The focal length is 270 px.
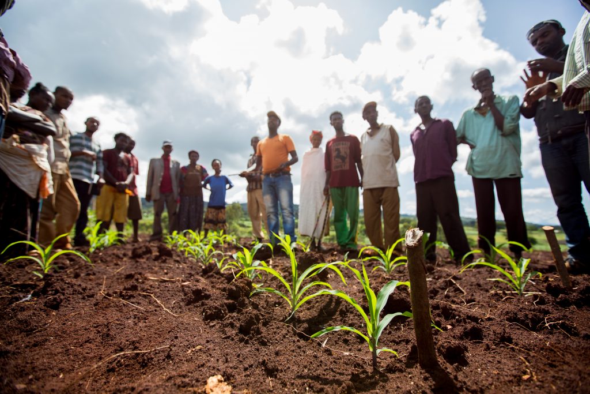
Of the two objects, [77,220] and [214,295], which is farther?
[77,220]

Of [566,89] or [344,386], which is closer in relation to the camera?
[344,386]

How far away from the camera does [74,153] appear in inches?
158

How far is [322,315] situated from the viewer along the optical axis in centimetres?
179

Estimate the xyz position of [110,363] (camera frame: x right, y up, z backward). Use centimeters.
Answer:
(-92, -83, -134)

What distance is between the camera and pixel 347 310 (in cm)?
182

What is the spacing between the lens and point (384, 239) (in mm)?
3621

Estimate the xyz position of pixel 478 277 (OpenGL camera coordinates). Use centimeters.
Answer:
(162, -71, -238)

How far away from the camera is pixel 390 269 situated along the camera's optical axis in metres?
2.50

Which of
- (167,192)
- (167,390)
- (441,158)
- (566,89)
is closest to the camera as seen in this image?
(167,390)

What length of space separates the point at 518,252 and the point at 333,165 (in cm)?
246

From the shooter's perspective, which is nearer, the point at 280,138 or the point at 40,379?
the point at 40,379

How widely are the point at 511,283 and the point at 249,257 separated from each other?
2.12m

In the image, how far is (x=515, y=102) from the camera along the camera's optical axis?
3123mm

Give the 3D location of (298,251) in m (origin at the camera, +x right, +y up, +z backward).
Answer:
(0.04, -0.66, -3.27)

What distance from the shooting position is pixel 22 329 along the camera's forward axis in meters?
1.54

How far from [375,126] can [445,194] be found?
53.8 inches

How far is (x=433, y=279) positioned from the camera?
2.45m

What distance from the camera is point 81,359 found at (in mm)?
1371

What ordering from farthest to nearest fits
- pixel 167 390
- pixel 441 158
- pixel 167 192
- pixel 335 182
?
pixel 167 192, pixel 335 182, pixel 441 158, pixel 167 390

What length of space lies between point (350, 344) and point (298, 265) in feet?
3.26

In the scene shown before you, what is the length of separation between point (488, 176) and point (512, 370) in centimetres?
253

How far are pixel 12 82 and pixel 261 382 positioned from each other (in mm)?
3301
